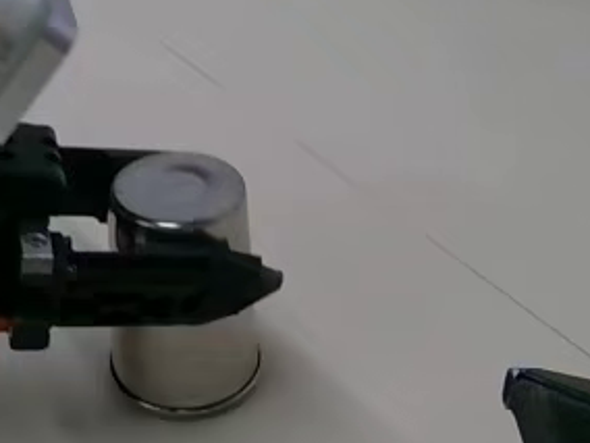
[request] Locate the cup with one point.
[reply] [188, 365]
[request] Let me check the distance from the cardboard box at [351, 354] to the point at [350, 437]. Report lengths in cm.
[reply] no cardboard box in this image
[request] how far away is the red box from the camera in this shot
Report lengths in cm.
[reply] not found
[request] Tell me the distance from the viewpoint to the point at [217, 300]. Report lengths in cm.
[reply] 26.3
